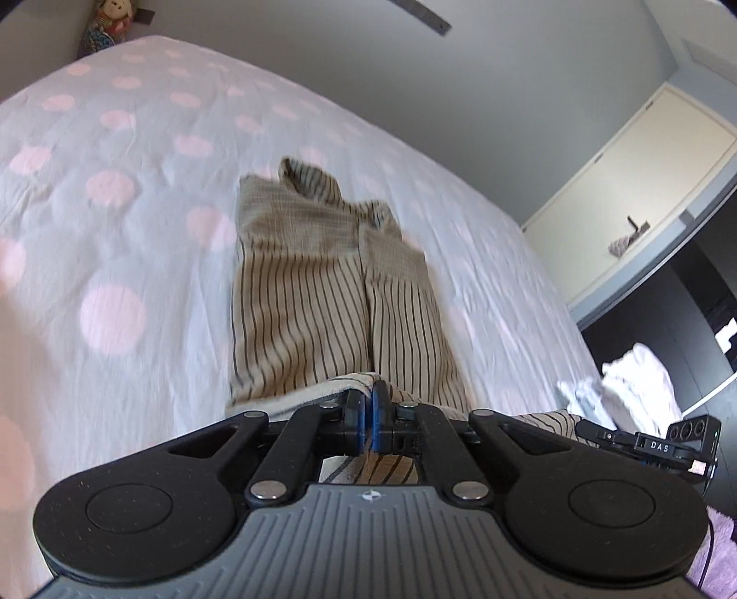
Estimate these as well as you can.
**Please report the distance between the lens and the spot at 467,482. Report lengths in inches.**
Approximately 2.4 in.

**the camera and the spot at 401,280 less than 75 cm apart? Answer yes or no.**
Yes.

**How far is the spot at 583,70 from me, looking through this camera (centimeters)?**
Approximately 150.6 cm.

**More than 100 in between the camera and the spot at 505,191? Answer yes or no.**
No.

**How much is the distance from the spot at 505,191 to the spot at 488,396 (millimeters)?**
Approximately 2057 mm.

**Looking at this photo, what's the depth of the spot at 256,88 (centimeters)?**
Approximately 70.9 cm.

